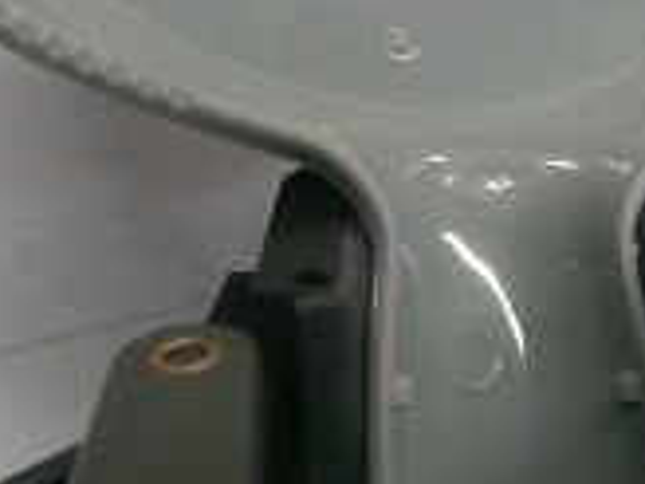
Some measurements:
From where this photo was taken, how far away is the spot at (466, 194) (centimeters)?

9.4 centimeters

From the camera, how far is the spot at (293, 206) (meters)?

0.095 meters

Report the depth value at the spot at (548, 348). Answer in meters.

0.086 meters

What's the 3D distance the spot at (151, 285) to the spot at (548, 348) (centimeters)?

8.6 centimeters

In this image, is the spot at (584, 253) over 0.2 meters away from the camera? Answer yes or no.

no

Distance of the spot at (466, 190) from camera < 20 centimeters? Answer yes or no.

yes

